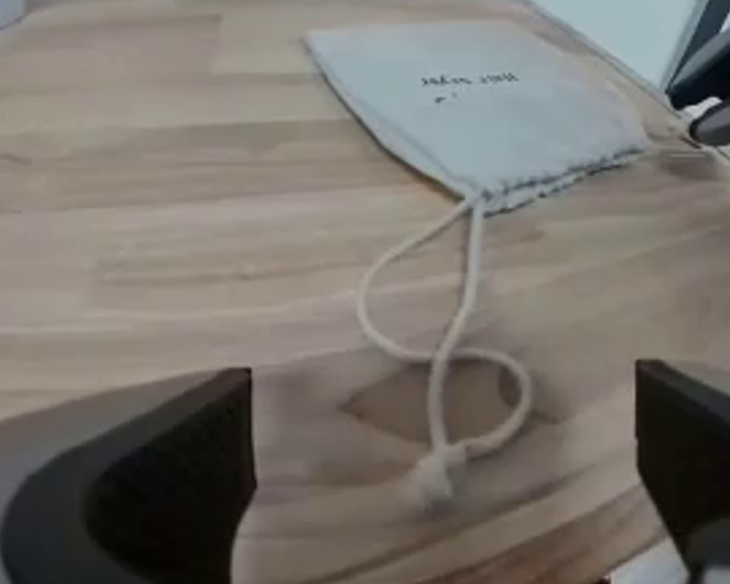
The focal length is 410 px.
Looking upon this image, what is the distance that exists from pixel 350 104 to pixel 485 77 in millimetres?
138

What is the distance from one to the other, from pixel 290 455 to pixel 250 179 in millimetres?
155

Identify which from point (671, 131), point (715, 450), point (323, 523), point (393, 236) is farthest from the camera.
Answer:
point (671, 131)

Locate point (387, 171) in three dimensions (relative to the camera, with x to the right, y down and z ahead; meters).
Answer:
(0.013, -0.075, 0.250)

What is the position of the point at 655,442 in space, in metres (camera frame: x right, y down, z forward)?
(0.075, 0.046, 0.096)

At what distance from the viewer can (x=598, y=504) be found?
14.2cm

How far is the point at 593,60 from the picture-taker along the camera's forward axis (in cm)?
40.9

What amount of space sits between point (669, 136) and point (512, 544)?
1.251ft

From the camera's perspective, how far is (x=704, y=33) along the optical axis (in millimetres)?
982

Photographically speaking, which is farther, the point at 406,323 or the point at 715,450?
the point at 406,323

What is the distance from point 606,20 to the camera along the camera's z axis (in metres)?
0.965

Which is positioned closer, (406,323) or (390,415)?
(390,415)

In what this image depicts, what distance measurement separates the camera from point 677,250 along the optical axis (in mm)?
220

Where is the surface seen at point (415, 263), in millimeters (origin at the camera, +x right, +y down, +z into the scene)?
(25, -14, 209)

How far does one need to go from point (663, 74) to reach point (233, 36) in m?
1.677

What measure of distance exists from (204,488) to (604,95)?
0.439 m

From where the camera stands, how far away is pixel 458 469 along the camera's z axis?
0.502ft

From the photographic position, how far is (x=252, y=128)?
26.7 cm

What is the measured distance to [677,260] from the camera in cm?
21.5

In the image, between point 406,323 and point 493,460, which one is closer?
point 493,460

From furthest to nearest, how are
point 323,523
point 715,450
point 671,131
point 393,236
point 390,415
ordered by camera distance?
point 671,131 > point 393,236 > point 390,415 > point 323,523 > point 715,450

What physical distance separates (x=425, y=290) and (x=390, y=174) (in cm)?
8.9

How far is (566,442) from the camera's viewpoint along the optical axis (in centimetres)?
15.8
